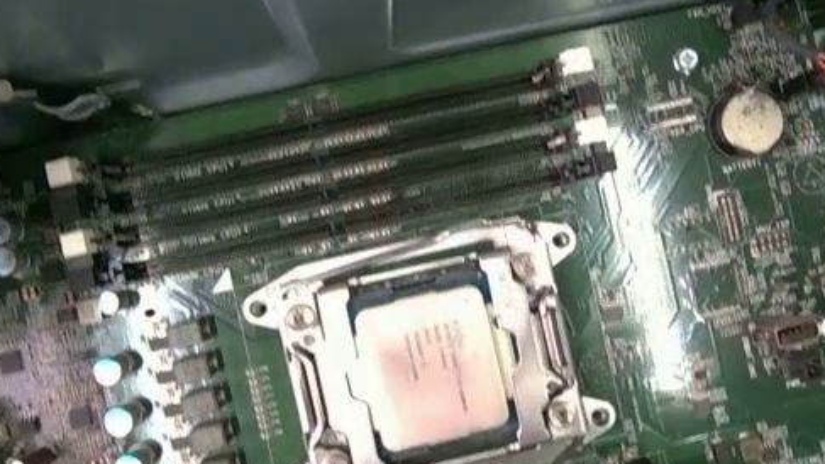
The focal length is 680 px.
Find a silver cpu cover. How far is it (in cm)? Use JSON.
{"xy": [426, 348], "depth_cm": 19.6}
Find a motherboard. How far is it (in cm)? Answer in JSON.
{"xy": [207, 337], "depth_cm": 19.9}
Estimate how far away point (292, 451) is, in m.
0.201
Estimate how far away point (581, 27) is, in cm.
20.9
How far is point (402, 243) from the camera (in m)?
0.203
